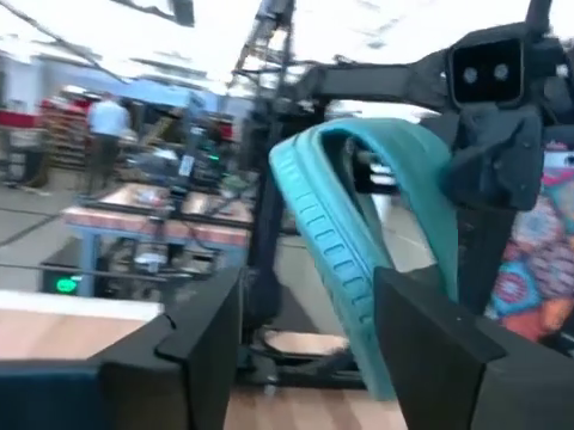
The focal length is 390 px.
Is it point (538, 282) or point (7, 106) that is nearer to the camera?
point (538, 282)

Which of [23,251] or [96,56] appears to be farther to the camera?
[96,56]

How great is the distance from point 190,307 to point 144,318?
420 millimetres

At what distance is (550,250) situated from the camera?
8.078 feet

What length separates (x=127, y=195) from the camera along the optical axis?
1939 millimetres

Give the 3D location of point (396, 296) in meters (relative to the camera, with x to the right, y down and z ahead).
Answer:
(0.025, 0.019, 0.089)

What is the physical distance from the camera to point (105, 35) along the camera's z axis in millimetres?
5095

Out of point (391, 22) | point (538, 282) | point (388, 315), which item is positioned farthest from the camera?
point (391, 22)

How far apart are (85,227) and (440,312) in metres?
1.63

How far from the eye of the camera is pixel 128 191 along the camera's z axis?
2042 millimetres

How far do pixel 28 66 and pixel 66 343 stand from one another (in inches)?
237.33

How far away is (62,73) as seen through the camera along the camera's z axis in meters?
5.13

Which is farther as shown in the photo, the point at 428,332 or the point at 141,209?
the point at 141,209

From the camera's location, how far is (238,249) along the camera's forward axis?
1.55 metres

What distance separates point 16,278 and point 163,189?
1.50 meters

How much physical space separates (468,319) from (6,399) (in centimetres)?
7.2

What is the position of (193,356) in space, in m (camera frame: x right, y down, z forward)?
(-0.015, 0.022, 0.060)

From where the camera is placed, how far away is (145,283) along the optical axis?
2.44 m

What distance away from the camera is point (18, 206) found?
4.34 m

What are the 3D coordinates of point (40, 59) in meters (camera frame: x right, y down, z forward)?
(-3.287, -2.079, 5.057)

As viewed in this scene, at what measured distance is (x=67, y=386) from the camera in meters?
0.03

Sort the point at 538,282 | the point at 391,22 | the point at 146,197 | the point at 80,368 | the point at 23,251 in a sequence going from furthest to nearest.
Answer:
the point at 391,22 > the point at 23,251 > the point at 538,282 > the point at 146,197 > the point at 80,368

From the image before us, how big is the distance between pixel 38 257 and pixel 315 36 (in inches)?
152.10
